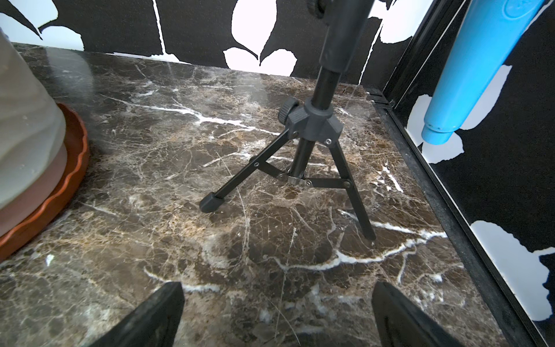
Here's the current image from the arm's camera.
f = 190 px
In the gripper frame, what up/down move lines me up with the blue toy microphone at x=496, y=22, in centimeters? 11.5 centimeters up
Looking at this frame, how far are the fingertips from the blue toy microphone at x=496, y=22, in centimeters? 19.5 centimeters
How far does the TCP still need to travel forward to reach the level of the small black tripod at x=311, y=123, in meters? 0.085 meters
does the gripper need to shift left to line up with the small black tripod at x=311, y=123 no
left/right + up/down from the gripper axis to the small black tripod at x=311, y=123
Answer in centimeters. 2.6 centimeters right; 5.7 centimeters up
